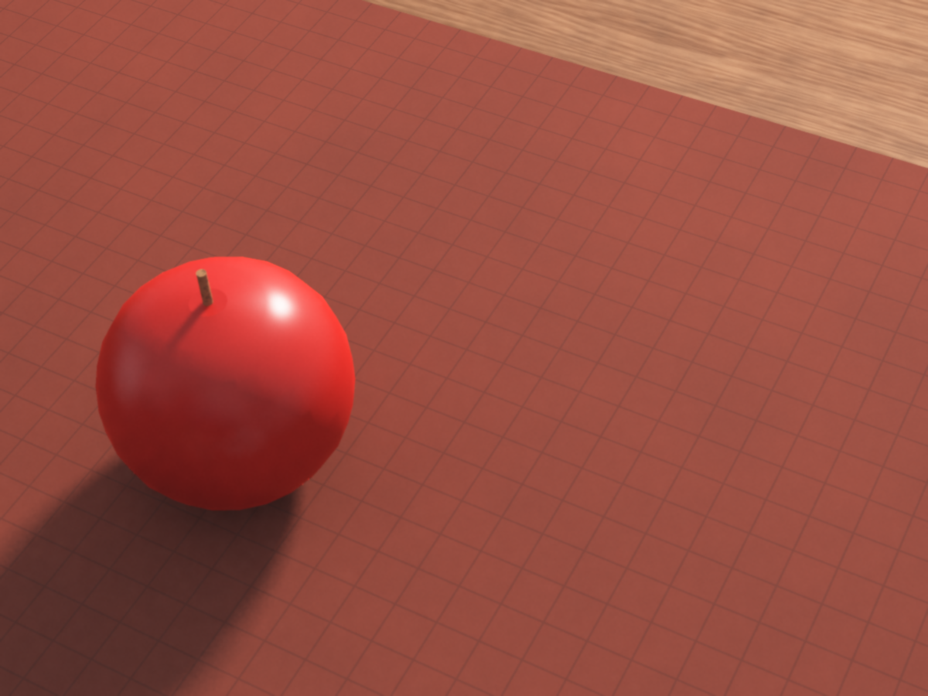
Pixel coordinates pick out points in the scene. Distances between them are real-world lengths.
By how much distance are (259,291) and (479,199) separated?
0.121m

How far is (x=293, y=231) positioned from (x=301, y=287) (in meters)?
0.089

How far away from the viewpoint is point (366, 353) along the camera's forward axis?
45.3 centimetres

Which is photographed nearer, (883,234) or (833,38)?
(883,234)

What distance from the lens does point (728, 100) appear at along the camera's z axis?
68.57 inches

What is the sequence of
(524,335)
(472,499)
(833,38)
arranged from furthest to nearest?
(833,38) → (524,335) → (472,499)

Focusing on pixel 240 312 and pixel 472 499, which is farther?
pixel 472 499

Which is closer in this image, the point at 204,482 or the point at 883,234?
the point at 204,482

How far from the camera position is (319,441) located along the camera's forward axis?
393mm

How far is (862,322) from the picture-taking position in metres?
0.453

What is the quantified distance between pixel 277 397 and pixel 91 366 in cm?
9.6

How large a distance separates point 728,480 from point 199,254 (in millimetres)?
173

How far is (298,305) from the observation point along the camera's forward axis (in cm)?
39.2

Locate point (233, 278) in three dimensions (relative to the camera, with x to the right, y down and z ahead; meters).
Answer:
(-0.056, -0.017, 0.392)

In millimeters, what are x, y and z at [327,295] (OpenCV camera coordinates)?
(-40, -15, 469)

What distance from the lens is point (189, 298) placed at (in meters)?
0.387

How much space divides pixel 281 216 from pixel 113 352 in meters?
0.114

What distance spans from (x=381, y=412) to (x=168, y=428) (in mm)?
76

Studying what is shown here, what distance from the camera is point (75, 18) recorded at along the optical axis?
56.2cm

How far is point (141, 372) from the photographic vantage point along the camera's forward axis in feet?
1.250

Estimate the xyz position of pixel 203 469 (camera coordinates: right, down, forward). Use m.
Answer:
(-0.062, 0.029, 0.383)

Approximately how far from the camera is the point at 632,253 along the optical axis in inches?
18.71

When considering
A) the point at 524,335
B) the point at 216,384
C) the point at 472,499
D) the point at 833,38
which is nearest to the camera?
the point at 216,384
